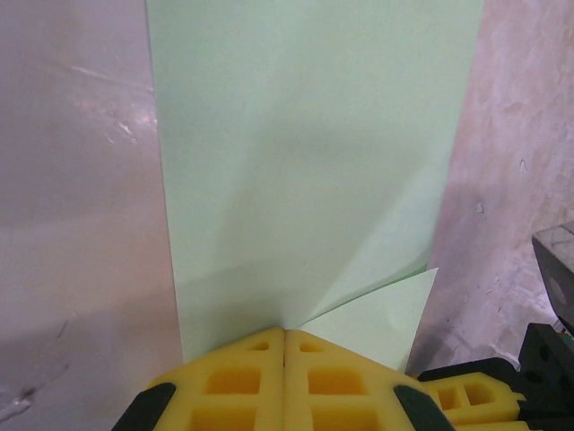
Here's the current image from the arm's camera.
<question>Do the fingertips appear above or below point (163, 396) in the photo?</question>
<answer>The fingertips appear above point (163, 396) in the photo.</answer>
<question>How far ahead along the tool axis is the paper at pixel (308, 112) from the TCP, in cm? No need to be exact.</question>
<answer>Approximately 1 centimeter.</answer>
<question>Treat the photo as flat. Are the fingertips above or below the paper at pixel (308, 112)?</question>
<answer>In the photo, the fingertips are below the paper at pixel (308, 112).</answer>
